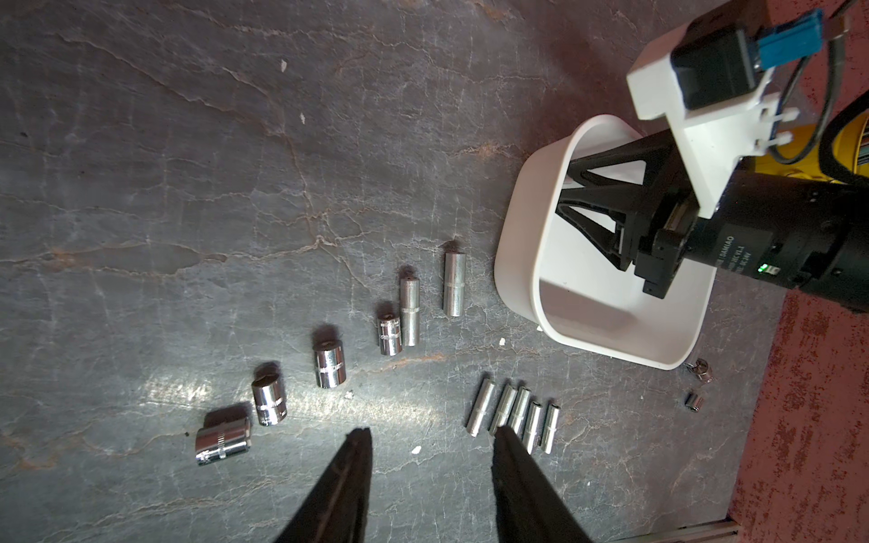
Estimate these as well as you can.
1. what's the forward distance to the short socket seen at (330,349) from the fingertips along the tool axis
Around 3.8 inches to go.
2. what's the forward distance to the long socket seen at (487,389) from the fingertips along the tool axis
Around 5.4 inches to go.
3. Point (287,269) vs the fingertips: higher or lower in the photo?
Point (287,269) is higher in the photo.
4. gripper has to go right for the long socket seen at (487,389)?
yes
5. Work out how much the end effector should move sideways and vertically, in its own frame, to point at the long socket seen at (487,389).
Aligning the claw with the long socket seen at (487,389) in the end effector's frame takes 2.0 inches to the right and 5.0 inches down.
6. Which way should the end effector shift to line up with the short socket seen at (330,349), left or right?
Left, that's it.
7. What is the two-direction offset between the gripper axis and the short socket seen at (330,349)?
It's 2.6 inches to the left and 1.9 inches down in the gripper's frame.
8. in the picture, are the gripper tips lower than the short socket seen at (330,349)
Yes.
